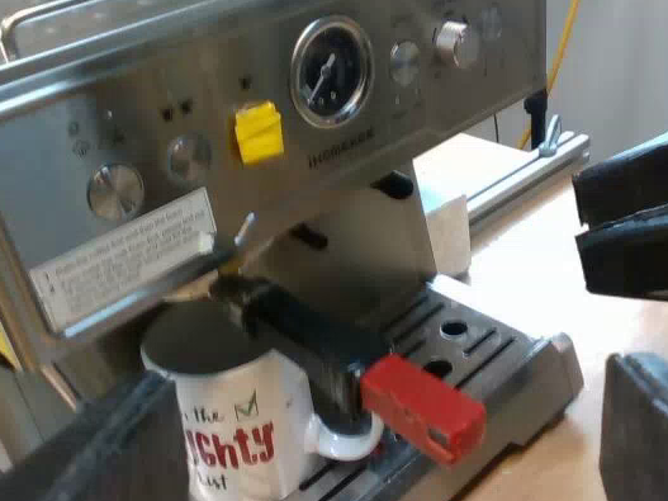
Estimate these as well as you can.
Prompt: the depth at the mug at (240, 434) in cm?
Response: 39 centimeters.

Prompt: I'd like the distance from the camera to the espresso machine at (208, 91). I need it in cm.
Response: 28 centimeters.

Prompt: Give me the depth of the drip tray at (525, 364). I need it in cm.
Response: 48 centimeters.

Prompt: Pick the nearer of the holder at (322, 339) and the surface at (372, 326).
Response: The holder at (322, 339).

